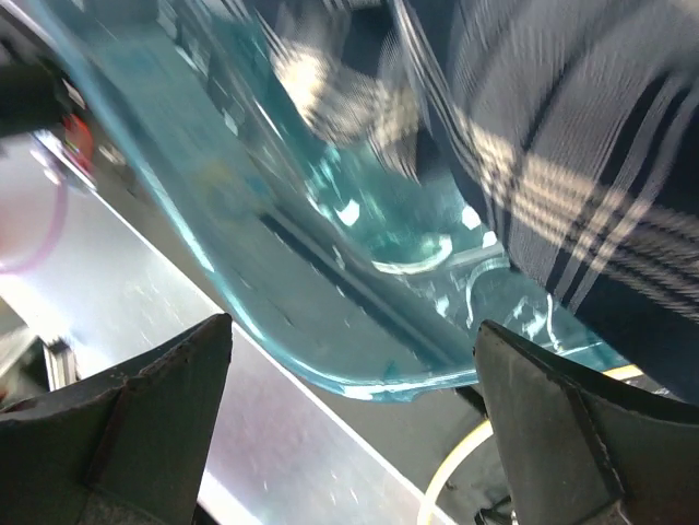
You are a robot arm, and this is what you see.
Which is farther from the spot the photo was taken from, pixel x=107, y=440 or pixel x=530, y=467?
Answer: Pixel x=530, y=467.
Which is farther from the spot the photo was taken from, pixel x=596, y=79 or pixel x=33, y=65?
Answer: Pixel x=33, y=65.
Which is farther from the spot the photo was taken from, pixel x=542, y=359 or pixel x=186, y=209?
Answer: Pixel x=186, y=209.
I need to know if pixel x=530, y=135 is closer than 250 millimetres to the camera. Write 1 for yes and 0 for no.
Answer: 1
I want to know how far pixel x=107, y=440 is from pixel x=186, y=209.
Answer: 184 millimetres.
